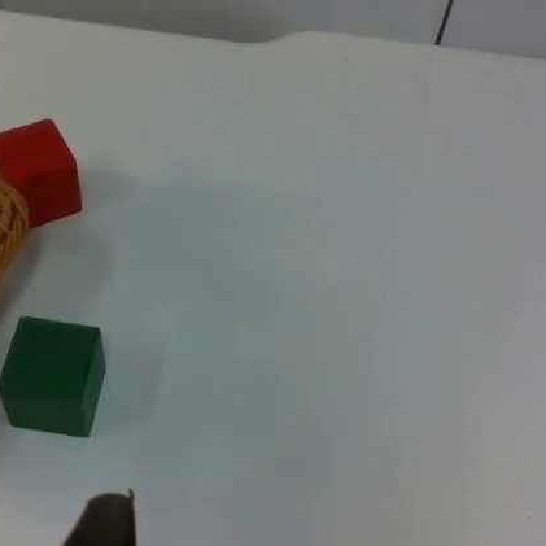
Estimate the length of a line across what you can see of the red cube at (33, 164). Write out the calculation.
Real size ≈ 6.7 cm
Edge pixels: (21, 126), (52, 221)
Size in pixels = √((52 - 21)² + (221 - 126)²) = 100 px
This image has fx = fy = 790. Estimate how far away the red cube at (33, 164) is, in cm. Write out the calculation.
Distance = focal length × real size / size in pixels = 790 × 6.7 / 100 = 52.9 cm
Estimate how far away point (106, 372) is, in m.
0.49
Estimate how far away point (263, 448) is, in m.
0.47
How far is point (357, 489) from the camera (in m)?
0.45
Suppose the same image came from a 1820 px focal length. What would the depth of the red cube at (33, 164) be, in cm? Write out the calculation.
Distance = focal length × real size / size in pixels = 1820 × 6.7 / 100 = 121.9 cm
